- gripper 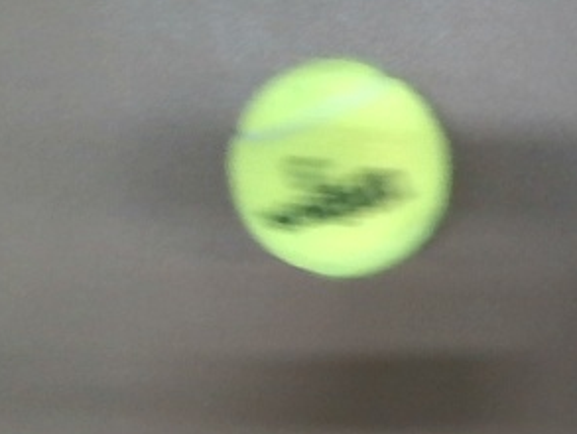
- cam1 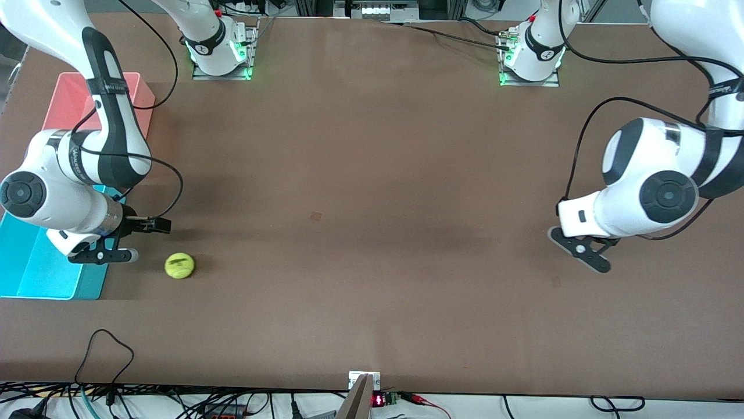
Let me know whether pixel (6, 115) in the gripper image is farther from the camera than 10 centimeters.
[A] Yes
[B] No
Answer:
A
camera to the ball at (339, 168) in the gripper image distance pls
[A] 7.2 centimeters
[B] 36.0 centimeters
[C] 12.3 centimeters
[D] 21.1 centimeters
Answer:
D
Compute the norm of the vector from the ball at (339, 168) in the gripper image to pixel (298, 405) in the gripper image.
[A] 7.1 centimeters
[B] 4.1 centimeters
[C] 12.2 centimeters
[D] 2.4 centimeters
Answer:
C
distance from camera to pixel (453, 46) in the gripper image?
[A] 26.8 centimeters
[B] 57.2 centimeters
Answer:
A
